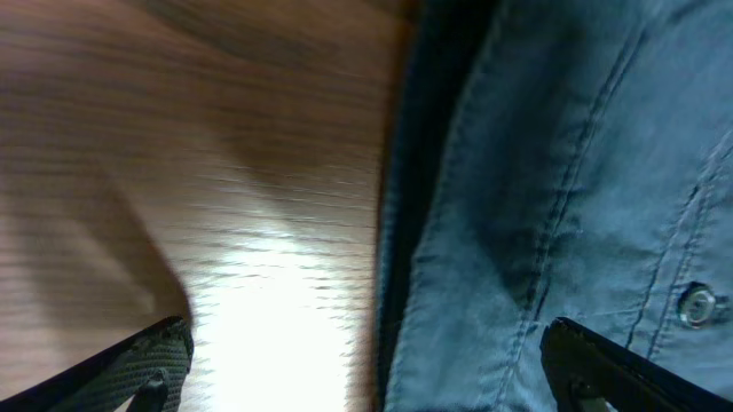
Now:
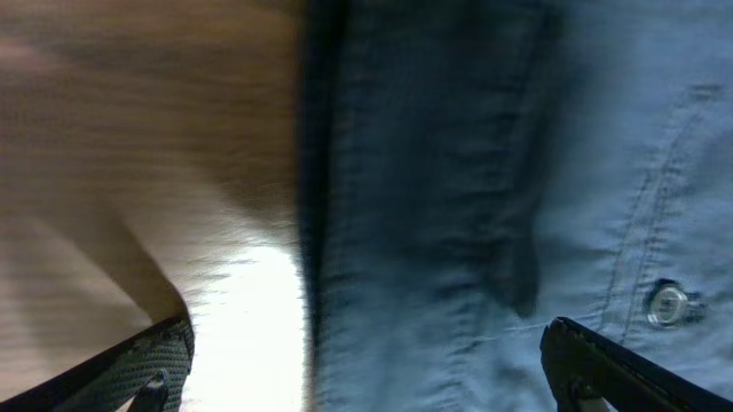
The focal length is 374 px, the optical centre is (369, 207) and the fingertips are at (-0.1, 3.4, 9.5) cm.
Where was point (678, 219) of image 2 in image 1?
[715, 227]
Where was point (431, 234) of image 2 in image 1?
[507, 224]
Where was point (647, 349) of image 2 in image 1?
[676, 346]
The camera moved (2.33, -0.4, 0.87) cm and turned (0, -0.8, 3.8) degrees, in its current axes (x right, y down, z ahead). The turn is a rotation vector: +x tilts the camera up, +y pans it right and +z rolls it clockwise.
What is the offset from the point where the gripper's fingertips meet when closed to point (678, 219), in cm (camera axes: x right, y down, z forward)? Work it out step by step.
Same point in image 1: (715, 227)
Lens distortion: small
Corrected for the turn = (715, 227) rotated by (0, 0.8, -3.8) degrees = (725, 204)
Disparity in x = 725 - 678 = 47 px
Pixels from centre = 725 - 369 = 356 px
Depth = (focal length * move right - pixels from centre * move ahead) / disparity = (374 * 2.33 - 356 * 0.87) / 47 = (871.42 - 309.72) / 47 = 561.7 / 47 = 12.0 cm
Right of the camera ≈ 10.1 cm
Down from the camera ≈ 0.4 cm
Offset = (right, down, depth) - fingertips = (10.1, 0.4, 12.0) - (-0.1, 3.4, 9.5) = (10.2, -3.0, 2.5) cm
Between the fingers? no
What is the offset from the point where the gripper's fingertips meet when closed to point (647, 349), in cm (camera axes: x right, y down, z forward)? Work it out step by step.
Same point in image 1: (676, 346)
Lens distortion: small
Corrected for the turn = (676, 346) rotated by (0, 0.8, -3.8) degrees = (694, 327)
Disparity in x = 694 - 647 = 47 px
Pixels from centre = 694 - 369 = 325 px
Depth = (focal length * move right - pixels from centre * move ahead) / disparity = (374 * 2.33 - 325 * 0.87) / 47 = (871.42 - 282.75) / 47 = 588.67 / 47 = 12.5 cm
Right of the camera ≈ 9.5 cm
Down from the camera ≈ 4.8 cm
Offset = (right, down, depth) - fingertips = (9.5, 4.8, 12.5) - (-0.1, 3.4, 9.5) = (9.6, 1.4, 3.0) cm
Between the fingers? no
